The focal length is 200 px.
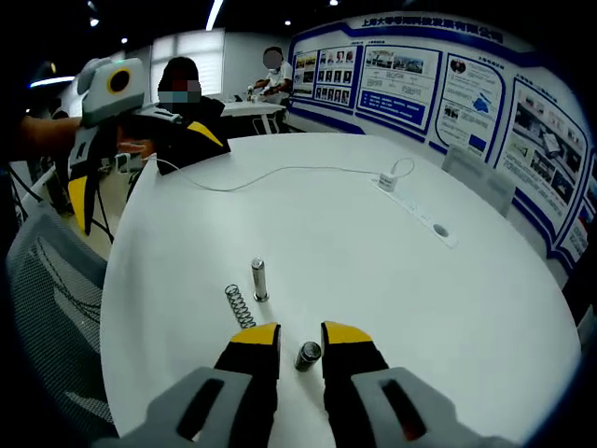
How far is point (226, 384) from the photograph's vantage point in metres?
0.050

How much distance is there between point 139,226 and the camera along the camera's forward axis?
0.260 meters

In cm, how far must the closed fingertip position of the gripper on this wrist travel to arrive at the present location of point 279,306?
7.9

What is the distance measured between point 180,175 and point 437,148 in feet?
7.234

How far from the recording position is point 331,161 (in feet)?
1.777

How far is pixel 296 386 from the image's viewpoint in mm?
134

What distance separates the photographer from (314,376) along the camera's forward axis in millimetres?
143

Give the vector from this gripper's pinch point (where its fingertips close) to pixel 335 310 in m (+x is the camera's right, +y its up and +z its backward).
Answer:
(0.032, -0.024, -0.074)

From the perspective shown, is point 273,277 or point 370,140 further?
point 370,140

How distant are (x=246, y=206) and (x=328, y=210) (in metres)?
0.143

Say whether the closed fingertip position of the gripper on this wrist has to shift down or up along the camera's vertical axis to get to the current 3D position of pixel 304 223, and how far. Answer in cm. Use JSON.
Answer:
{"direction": "up", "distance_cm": 7.4}

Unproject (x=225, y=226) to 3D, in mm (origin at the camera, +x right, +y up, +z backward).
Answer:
(-117, 7, -285)

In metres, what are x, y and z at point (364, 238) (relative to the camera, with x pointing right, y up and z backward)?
(0.097, -0.011, -0.295)

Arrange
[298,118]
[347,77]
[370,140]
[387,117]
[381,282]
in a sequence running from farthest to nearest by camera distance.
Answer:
[298,118] > [347,77] > [387,117] > [370,140] > [381,282]

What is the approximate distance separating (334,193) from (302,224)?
12.5cm

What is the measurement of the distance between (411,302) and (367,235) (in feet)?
0.422

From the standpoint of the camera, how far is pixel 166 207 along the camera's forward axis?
1.008 feet

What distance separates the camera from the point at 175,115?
6.19 inches

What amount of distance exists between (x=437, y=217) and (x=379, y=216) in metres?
0.176

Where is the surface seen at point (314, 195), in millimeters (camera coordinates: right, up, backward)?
(25, 69, -378)

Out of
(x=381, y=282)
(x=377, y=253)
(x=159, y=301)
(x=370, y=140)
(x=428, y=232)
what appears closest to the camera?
(x=159, y=301)

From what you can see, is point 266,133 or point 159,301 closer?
point 159,301

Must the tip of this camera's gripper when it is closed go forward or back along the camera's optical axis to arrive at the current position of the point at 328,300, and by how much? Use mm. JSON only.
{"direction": "forward", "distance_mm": 83}

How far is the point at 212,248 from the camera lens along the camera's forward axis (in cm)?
24.7

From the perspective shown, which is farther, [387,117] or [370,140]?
[387,117]

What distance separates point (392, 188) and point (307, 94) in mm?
3839

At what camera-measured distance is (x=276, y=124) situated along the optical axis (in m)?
2.195
